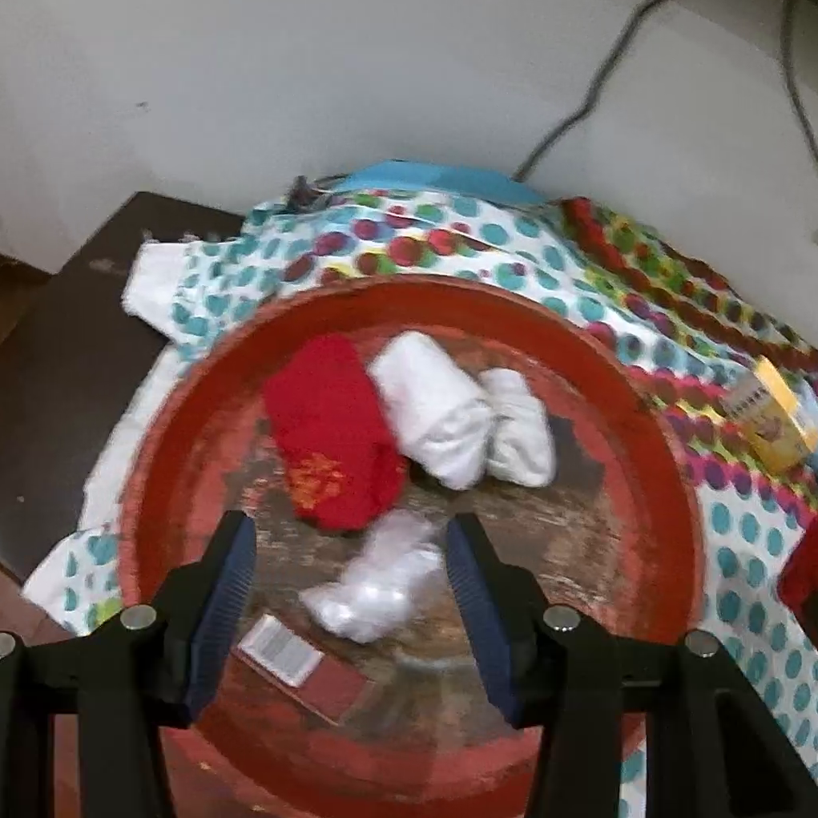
Q: If you slide a sheet of paper down over the printed photo from its top edge, which of the small card packet at pixel (302, 663) or the red sock at pixel (334, 431) gets hidden first?
A: the red sock
Q: Starting from the centre of the picture, which direction leads toward the round red tray at pixel (638, 415), right or left?
A: right
